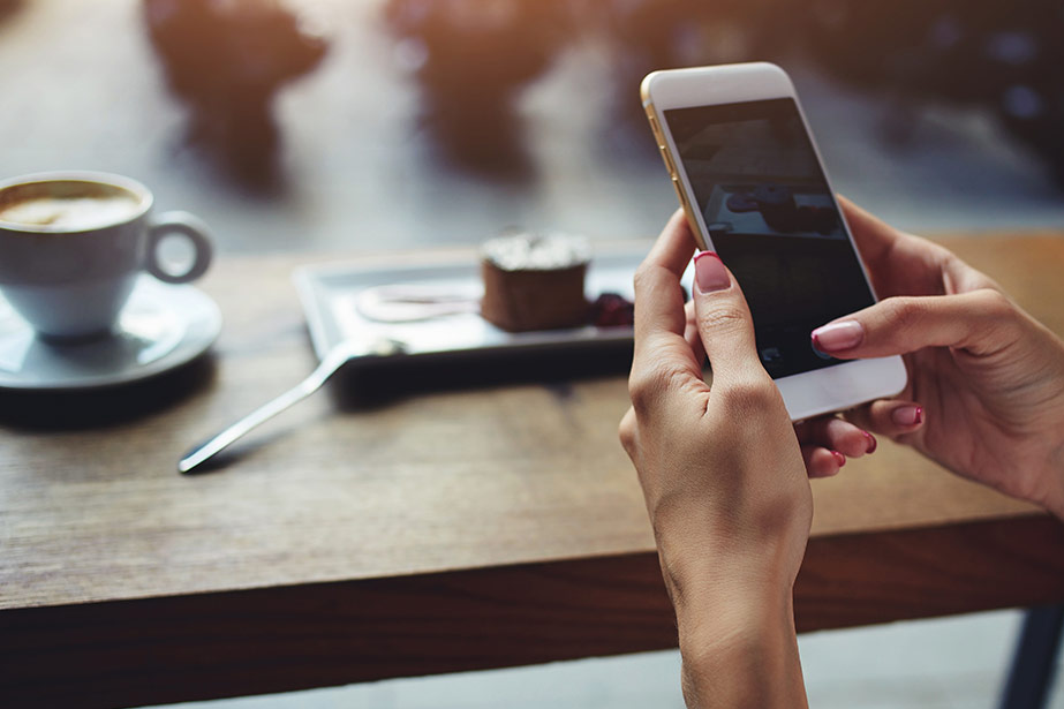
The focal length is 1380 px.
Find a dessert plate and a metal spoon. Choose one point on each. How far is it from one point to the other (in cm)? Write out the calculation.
Dessert plate: pixel (442, 306), depth ≈ 71.8 cm
Metal spoon: pixel (293, 393), depth ≈ 63.5 cm
Difference across the image ≈ 7.3 cm
Depth difference = 71.8 − 63.5 = 8.3 cm
Total distance = √(difference across the image² + depth difference²) = √(7.3² + 8.3²) = 11.1 cm
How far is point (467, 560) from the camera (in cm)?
56.0
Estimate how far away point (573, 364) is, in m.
0.70
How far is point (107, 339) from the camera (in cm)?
66.0
